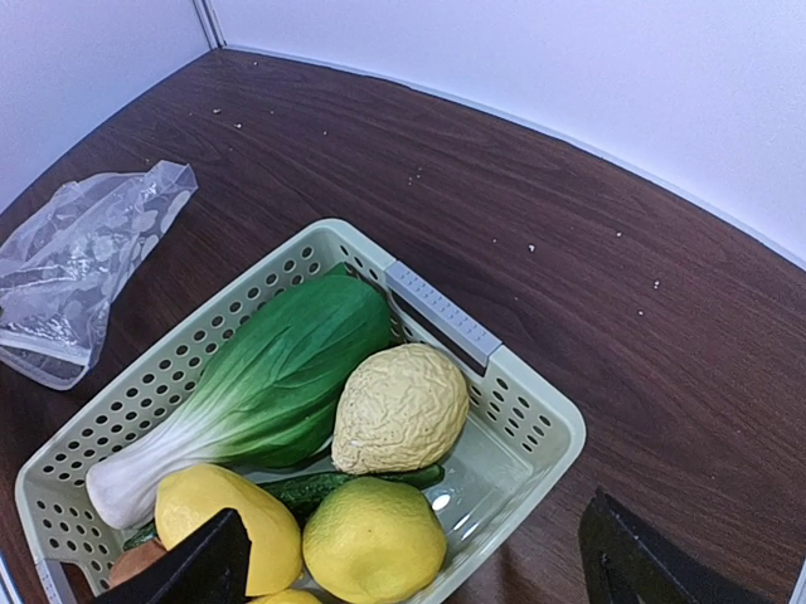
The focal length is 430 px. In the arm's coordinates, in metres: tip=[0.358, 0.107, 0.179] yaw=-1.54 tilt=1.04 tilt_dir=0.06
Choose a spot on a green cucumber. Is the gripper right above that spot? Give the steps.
Green cucumber: at (300, 493)
Where the gripper would land: (431, 546)
Offset right in the picture ≈ -0.077 m
Offset up in the picture ≈ 0.031 m
Picture right, in the arm's axes = (cos(yaw), sin(yaw)) = (cos(-1.54), sin(-1.54)) = (0.031, -1.000)
Picture up, in the arm's axes = (-sin(yaw), cos(yaw)) = (1.000, 0.031)
Move = offset right × picture right + offset up × picture up = -0.077 × (0.031, -1.000) + 0.031 × (1.000, 0.031) = (0.029, 0.078) m
New position = tip + move = (0.358, 0.107) + (0.029, 0.078) = (0.387, 0.185) m
Distance to move = √(0.029² + 0.078²) = 0.083 m
Lined up (within 0.02 m)? 0.083 ≥ 0.02, so no
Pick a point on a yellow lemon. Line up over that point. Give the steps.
Yellow lemon: at (373, 540)
Where the gripper would land: (431, 546)
Offset right in the picture ≈ -0.027 m
Offset up in the picture ≈ 0.003 m
Picture right, in the arm's axes = (cos(yaw), sin(yaw)) = (cos(-1.54), sin(-1.54)) = (0.031, -1.000)
Picture up, in the arm's axes = (-sin(yaw), cos(yaw)) = (1.000, 0.031)
Move = offset right × picture right + offset up × picture up = -0.027 × (0.031, -1.000) + 0.003 × (1.000, 0.031) = (0.002, 0.027) m
New position = tip + move = (0.358, 0.107) + (0.002, 0.027) = (0.360, 0.134) m
Distance to move = √(0.002² + 0.027²) = 0.027 m
Lined up before the move (within 0.02 m)? 0.027 ≥ 0.02, so no
